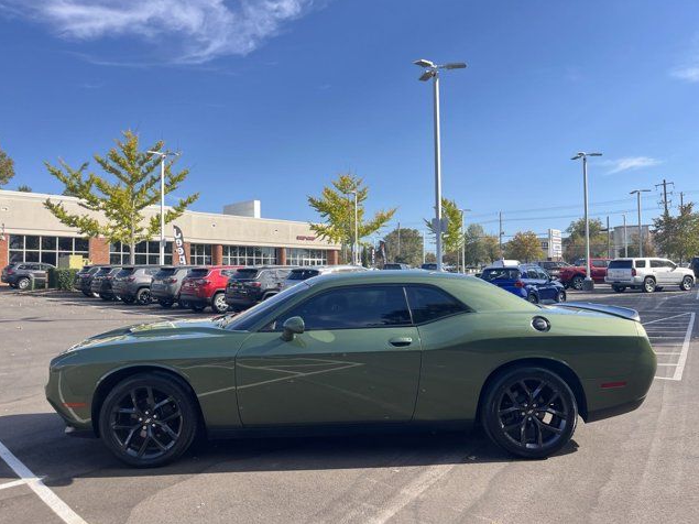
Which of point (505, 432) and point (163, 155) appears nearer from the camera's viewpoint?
point (505, 432)

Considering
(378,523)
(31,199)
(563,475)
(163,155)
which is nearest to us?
(378,523)

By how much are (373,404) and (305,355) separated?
25.7 inches

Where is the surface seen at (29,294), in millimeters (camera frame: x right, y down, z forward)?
(-16721, 1698, 29765)

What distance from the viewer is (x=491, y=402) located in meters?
4.43

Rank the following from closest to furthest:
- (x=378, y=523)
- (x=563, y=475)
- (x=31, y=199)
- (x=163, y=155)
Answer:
1. (x=378, y=523)
2. (x=563, y=475)
3. (x=163, y=155)
4. (x=31, y=199)

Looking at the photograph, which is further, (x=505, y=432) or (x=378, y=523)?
(x=505, y=432)

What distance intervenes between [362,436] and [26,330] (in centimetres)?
1187

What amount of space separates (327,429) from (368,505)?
849 mm

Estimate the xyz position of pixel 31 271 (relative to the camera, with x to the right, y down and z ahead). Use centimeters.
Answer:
(-1831, 54, 3283)

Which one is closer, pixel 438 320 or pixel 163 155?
pixel 438 320

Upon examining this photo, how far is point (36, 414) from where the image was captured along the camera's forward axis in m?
5.99

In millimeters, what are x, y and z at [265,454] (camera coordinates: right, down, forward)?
(-687, 1577, 4683)

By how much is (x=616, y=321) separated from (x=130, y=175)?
105ft

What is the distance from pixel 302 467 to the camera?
4363mm

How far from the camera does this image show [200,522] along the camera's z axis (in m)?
3.49

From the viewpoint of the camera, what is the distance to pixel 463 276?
5056mm

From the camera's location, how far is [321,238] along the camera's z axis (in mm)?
53498

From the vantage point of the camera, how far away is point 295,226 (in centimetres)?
5409

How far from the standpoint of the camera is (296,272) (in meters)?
17.4

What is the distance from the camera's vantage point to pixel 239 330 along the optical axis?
455 cm

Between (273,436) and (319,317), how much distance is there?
989 mm

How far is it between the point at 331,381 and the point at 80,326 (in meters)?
12.7
